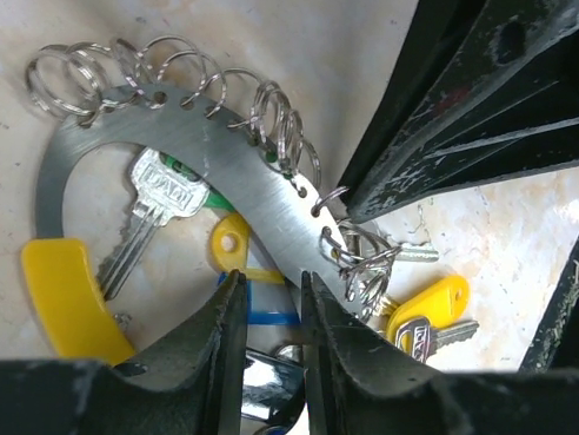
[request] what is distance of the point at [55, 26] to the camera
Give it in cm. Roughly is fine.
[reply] 13
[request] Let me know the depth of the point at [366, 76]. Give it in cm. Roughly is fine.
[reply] 19
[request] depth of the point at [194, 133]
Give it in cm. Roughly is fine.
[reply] 15
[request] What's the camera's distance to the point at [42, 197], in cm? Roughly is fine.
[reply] 13
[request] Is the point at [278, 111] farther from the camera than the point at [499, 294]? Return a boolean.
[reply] False
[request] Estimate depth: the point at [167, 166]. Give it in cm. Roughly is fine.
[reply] 14
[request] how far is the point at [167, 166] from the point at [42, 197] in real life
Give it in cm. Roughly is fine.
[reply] 4
